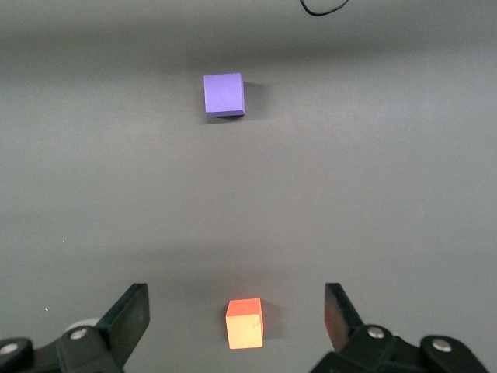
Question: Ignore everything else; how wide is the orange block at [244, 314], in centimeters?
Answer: approximately 6.3 centimeters

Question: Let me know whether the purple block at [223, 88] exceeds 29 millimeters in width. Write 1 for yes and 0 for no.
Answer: 1

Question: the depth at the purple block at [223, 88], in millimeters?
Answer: approximately 490 millimeters

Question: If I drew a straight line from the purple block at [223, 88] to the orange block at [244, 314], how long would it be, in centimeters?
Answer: approximately 39.1 centimeters

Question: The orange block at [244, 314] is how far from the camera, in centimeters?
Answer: approximately 53.5 centimeters

